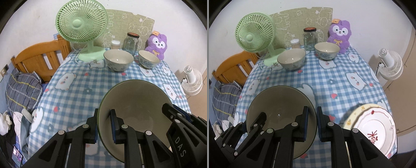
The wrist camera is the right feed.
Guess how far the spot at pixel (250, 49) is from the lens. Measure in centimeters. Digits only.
26
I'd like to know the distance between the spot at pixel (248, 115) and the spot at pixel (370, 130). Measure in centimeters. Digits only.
30
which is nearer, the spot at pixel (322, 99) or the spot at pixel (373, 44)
spot at pixel (322, 99)
